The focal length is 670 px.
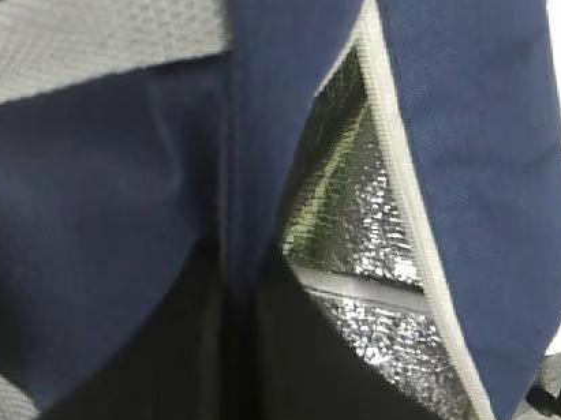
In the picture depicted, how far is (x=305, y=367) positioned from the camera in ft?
0.27

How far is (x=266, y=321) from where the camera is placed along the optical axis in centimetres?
9.2

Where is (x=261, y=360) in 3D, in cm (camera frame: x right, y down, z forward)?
(-0.2, 1.8, 8.4)

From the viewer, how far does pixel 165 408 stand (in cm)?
7.0

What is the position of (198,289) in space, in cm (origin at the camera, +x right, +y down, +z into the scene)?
(-1.2, 1.2, 10.0)

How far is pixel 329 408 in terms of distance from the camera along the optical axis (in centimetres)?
7.2

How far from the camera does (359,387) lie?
0.254ft

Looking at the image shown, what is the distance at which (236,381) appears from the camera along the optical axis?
10.6 cm

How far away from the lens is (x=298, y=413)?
7.1 cm

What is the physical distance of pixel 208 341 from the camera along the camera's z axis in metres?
0.09

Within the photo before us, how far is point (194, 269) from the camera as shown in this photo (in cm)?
10.8

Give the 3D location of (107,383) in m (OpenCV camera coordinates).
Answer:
(-0.019, 0.019, 0.075)
